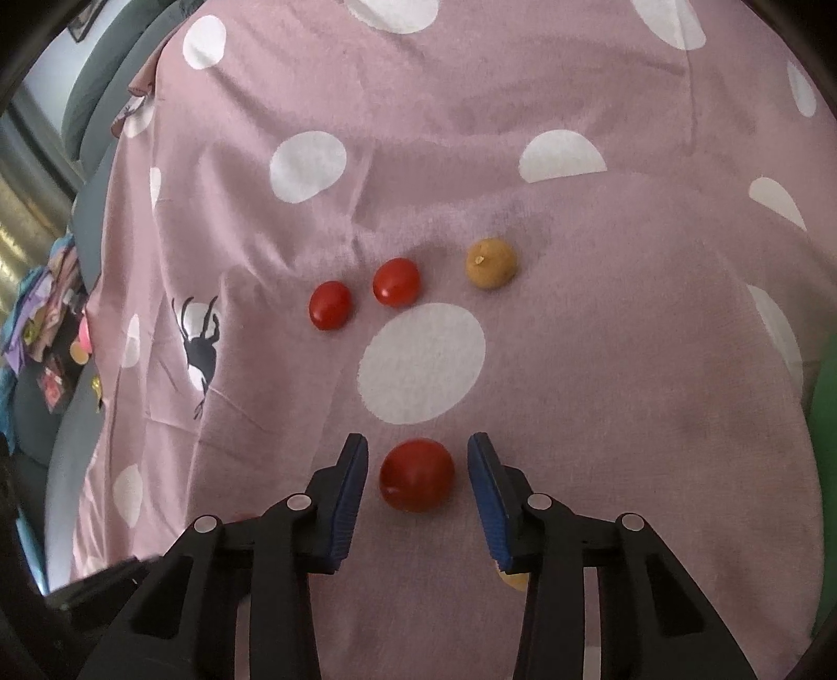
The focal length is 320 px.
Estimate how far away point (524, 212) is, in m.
0.160
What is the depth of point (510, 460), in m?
0.121
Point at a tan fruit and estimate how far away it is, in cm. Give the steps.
Pixel: (490, 263)
Edges: (465, 264), (518, 264)
Size in the image = 518 - 465 = 53 px
True size ≈ 2.7 cm
Depth = focal length * true size / size in the image = 320 * 2.7 / 53 = 16.3 cm
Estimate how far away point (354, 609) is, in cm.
10.6
